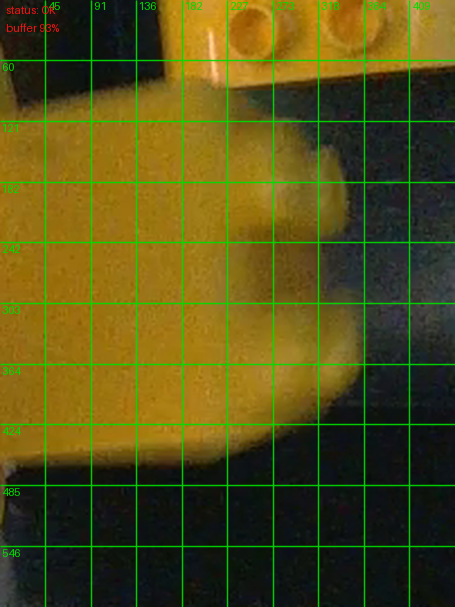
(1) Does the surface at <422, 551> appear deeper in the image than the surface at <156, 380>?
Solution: Yes.
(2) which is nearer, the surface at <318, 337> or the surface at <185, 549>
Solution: The surface at <318, 337>.
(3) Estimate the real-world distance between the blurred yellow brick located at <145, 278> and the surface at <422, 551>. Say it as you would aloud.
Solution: Five centimetres.
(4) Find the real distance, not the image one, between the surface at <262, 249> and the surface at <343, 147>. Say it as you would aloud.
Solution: Eight centimetres.
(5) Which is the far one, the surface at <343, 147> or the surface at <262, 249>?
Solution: The surface at <343, 147>.
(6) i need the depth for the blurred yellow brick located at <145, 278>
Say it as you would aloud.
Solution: Eight centimetres.
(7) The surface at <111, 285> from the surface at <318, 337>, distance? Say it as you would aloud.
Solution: Two centimetres.
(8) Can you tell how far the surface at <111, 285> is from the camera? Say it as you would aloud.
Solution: Eight centimetres.
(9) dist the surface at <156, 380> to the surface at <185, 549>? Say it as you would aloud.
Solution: Four centimetres.
